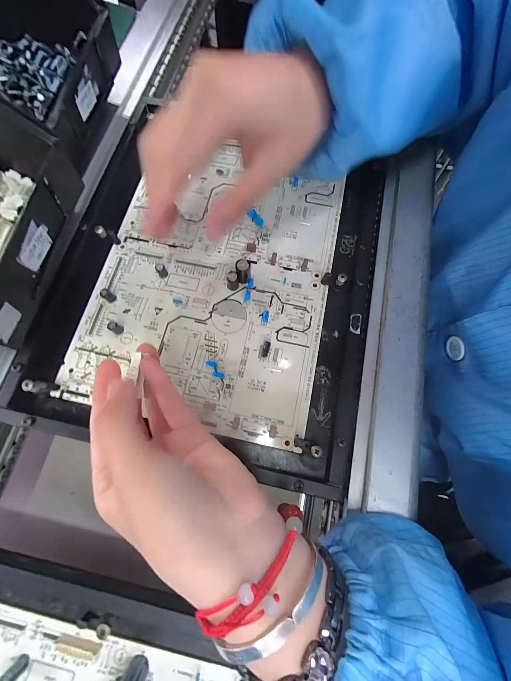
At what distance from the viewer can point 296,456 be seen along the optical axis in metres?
0.199

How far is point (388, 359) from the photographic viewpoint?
8.30 inches

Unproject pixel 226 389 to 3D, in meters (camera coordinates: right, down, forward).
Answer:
(-0.023, 0.039, 0.211)

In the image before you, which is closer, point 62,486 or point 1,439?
point 1,439

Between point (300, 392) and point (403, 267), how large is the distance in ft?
0.454

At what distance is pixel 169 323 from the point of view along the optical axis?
22.6 centimetres

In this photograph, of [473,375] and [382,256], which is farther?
[382,256]

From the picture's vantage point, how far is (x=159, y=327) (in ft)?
0.740

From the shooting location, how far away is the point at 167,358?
0.218 meters

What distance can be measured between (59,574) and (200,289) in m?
0.221

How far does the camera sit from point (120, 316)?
22.8cm

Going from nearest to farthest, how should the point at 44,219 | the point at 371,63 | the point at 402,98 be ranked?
the point at 371,63
the point at 402,98
the point at 44,219

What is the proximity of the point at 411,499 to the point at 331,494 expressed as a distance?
5.2 centimetres

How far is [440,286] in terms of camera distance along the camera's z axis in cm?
24.4

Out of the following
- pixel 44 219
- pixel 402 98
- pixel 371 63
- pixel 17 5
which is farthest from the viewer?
pixel 17 5

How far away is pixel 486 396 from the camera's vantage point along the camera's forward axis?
0.649 ft

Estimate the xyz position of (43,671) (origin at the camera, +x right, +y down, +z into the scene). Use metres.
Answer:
(-0.129, 0.201, 0.164)

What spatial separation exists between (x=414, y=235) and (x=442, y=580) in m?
0.246

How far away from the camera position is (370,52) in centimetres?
13.1

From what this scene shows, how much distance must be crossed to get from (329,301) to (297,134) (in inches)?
4.90

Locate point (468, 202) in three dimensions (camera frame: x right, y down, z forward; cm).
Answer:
(17.7, -11.5, 22.4)

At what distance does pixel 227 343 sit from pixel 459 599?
0.676 feet
